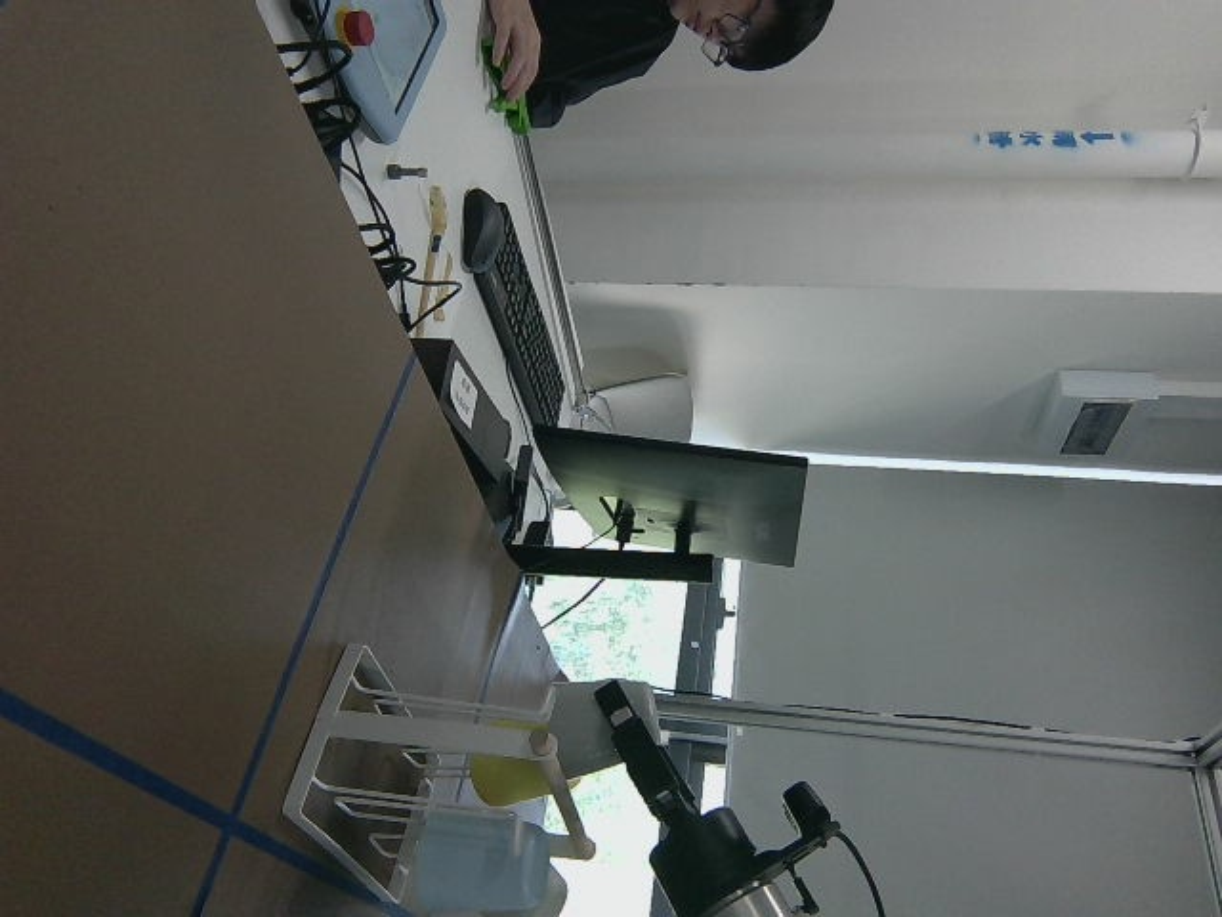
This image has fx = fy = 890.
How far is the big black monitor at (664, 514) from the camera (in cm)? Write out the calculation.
Actual size ≈ 31.1 cm
Edges: (572, 503), (797, 531)
Apparent size = √((797 - 572)² + (531 - 503)²) = 227 px
Depth = focal length · actual size / apparent size = 890 · 31.1 / 227 = 121.9 cm
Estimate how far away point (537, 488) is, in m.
1.516
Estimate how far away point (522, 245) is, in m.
1.370
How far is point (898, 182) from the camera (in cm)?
241.1
